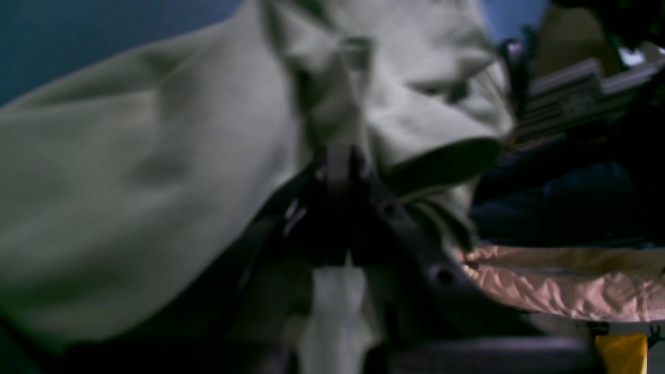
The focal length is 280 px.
From the viewpoint of this photo, pixel (516, 192) is 76 centimeters away.
Between pixel (529, 124) and pixel (566, 276), the one more in the foreground is pixel (529, 124).
The depth of pixel (579, 112) is 65 centimeters.
Between pixel (488, 89) and pixel (474, 208), the one that comes first in depth is pixel (488, 89).
Along the camera's viewing axis, pixel (589, 293) is 121 centimeters out.
